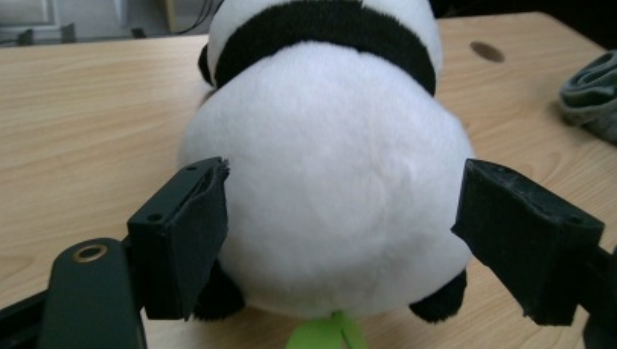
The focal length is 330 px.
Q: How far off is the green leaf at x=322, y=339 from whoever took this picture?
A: Close to 12.1cm.
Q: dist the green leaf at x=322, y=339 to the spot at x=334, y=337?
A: About 0.5cm apart.
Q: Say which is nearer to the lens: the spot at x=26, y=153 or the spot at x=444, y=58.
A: It looks like the spot at x=26, y=153 is nearer.
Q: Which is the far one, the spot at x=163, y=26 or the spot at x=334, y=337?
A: The spot at x=163, y=26 is the farther one.
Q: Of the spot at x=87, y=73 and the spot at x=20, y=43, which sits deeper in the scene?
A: The spot at x=20, y=43, by depth.
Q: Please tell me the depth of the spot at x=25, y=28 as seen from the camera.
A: Around 126.5cm.
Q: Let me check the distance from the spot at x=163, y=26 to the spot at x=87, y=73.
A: I'd say 138.9cm.
